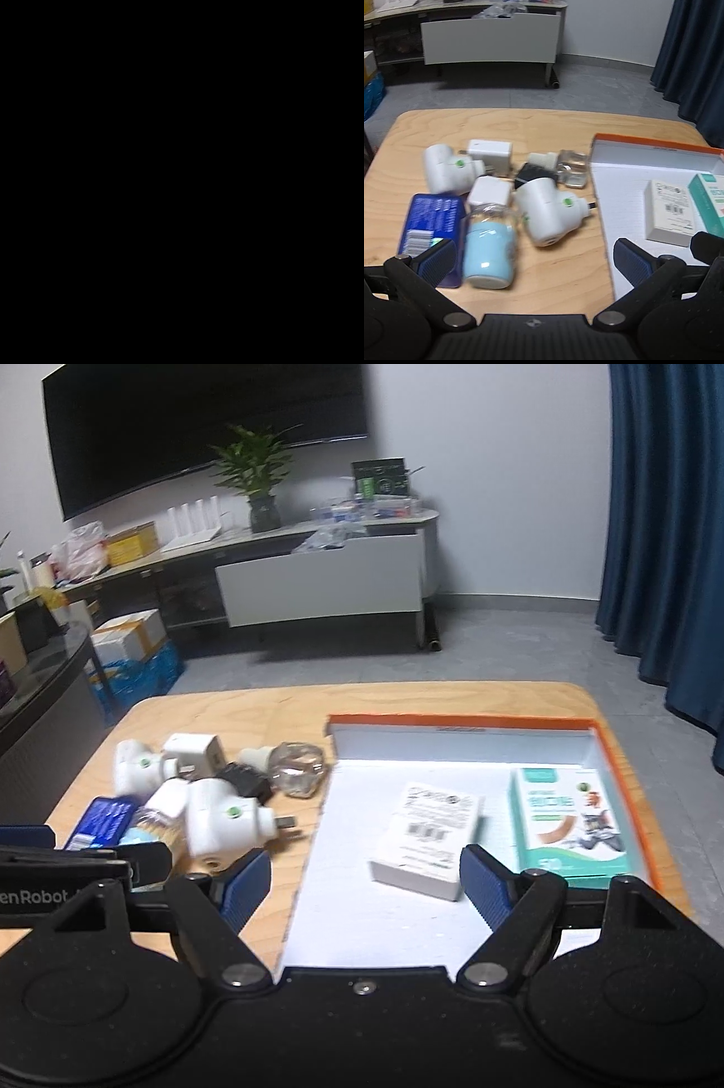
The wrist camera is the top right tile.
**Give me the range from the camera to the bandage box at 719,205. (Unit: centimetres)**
The bandage box at 719,205 sits about 25.2 centimetres away.

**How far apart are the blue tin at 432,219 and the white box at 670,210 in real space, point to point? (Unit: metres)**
Around 0.227 metres, point to point.

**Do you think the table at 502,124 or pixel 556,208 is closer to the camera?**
Pixel 556,208 is the nearer one.

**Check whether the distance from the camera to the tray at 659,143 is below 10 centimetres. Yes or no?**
No

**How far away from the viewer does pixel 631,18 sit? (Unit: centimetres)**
The camera is 111.7 centimetres from pixel 631,18.

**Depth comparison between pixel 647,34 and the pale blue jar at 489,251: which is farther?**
Pixel 647,34 is the farther one.

